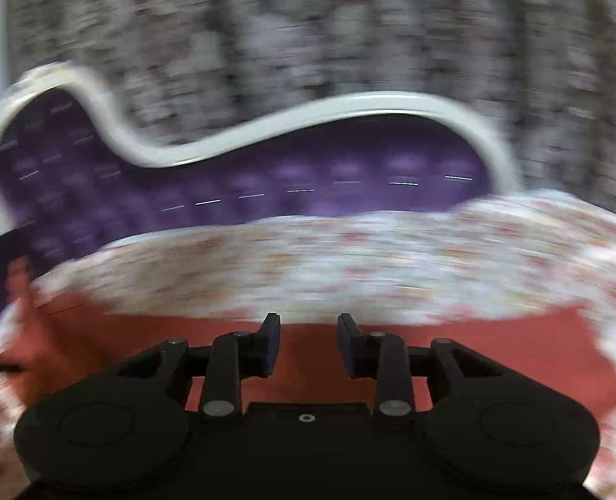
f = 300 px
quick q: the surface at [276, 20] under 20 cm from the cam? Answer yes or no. no
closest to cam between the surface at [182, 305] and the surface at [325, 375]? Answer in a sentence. That's the surface at [325, 375].
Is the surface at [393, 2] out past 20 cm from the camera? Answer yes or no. yes
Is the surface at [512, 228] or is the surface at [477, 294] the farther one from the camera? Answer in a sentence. The surface at [512, 228] is further away.
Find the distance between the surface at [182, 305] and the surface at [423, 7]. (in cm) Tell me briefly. About 60.4 cm apart.
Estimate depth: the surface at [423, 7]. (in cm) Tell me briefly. 34.8 cm from the camera.
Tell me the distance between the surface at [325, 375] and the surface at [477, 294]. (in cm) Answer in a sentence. My estimate is 18.9 cm.
